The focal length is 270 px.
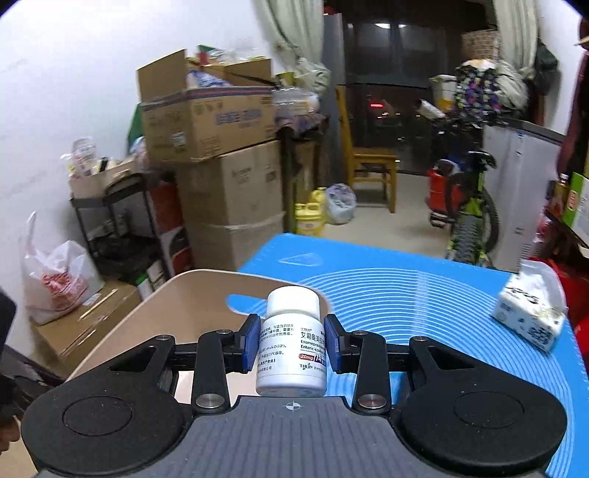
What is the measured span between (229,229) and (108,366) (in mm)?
930

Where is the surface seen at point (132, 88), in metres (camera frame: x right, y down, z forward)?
(-0.822, -0.870, 1.031)

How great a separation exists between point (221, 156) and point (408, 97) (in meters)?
2.546

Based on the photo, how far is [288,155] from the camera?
1217 millimetres

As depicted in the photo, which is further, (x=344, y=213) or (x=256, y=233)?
(x=344, y=213)

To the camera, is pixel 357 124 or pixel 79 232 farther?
pixel 357 124

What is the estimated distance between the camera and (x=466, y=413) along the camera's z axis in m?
0.045

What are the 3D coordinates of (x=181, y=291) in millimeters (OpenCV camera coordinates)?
(-142, 42, 330)

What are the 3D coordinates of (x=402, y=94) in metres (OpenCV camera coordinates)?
(1.167, -1.755, 2.397)

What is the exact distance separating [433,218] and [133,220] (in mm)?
1224

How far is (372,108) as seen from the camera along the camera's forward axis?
8.472 ft

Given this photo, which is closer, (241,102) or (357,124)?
(241,102)

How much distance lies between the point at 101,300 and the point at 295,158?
1.140 m

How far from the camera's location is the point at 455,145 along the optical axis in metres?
1.117

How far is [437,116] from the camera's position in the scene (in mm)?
1053

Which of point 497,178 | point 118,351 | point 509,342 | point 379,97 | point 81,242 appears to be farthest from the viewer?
point 379,97

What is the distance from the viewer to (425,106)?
41.34 inches

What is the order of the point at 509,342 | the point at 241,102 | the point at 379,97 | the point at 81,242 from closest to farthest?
the point at 509,342, the point at 241,102, the point at 81,242, the point at 379,97

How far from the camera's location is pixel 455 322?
37.9 centimetres

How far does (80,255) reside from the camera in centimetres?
80.4

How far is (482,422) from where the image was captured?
4.1 cm

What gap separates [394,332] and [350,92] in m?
2.765

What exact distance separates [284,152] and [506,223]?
3.905ft
